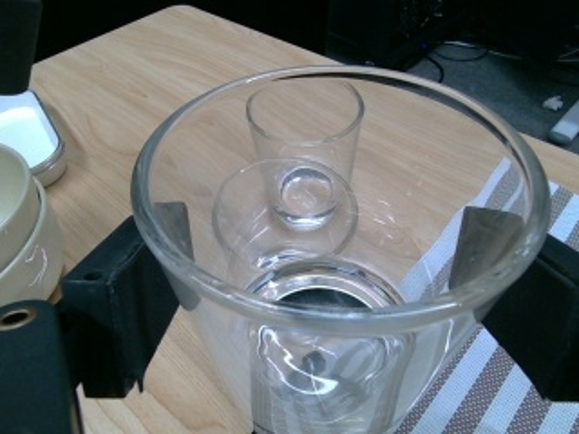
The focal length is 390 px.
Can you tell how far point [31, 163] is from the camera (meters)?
Around 0.345 m

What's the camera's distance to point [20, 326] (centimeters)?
Around 5.7 cm

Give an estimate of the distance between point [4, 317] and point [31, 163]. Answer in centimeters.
Around 34.4 cm

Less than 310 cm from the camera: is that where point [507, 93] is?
Yes

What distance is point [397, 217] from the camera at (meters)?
Around 0.104 m

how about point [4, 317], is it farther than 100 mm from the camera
No

